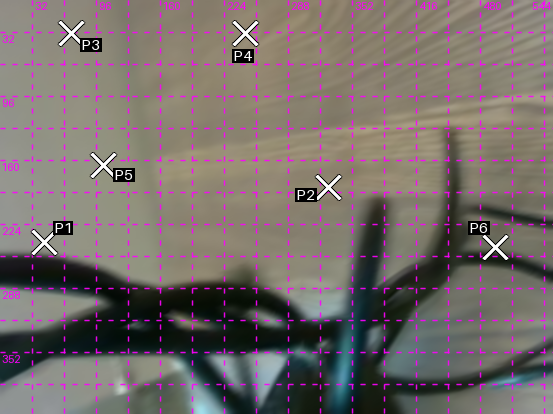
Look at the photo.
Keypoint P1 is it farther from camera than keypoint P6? yes
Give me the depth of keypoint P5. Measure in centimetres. The camera is 91.7 cm from keypoint P5.
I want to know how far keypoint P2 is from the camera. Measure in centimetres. Roughly 54.7 cm from the viewpoint.
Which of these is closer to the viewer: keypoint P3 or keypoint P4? Keypoint P4, it seems.
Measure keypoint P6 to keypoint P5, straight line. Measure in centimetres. Around 70.4 cm.
